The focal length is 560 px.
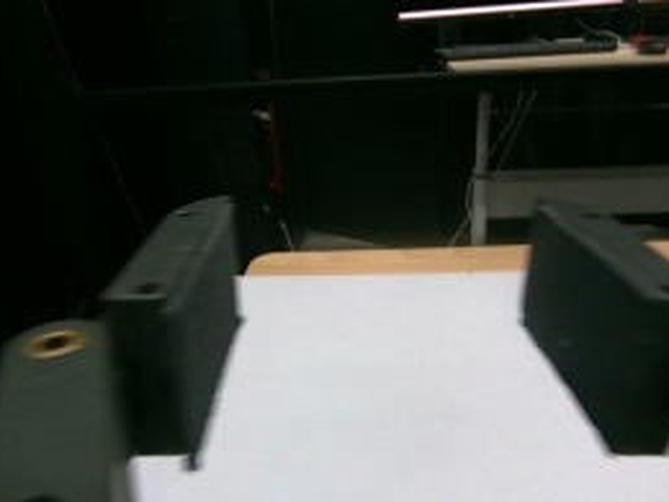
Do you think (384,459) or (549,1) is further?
(549,1)

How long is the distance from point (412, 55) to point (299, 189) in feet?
2.289

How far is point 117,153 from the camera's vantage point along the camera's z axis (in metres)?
1.383

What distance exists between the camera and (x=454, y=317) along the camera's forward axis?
39.5 cm

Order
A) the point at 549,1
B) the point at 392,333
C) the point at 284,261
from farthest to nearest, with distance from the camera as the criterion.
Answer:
the point at 549,1 > the point at 284,261 > the point at 392,333

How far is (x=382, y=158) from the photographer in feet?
6.797

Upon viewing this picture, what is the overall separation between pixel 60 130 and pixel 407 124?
1.158 meters

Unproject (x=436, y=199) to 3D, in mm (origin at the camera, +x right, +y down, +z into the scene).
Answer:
(371, -187, 2044)

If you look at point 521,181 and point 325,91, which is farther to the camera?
point 521,181

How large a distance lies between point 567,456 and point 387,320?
16.3cm

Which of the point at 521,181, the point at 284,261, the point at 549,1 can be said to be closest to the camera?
the point at 284,261

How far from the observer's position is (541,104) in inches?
79.24

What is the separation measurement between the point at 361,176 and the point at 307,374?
5.988 feet

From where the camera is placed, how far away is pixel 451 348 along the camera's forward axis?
14.04 inches

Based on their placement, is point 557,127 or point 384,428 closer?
point 384,428

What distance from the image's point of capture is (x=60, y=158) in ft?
4.096

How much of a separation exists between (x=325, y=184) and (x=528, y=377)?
189.7cm

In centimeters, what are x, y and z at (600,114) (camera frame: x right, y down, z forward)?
(94.9, -48.5, 198.3)

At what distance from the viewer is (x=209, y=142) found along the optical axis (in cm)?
154.6

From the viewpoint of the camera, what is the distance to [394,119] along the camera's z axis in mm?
2003

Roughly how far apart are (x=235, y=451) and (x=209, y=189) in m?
1.368

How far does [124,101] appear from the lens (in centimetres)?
123.9

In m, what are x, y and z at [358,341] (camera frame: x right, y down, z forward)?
(0.016, 0.060, 0.373)
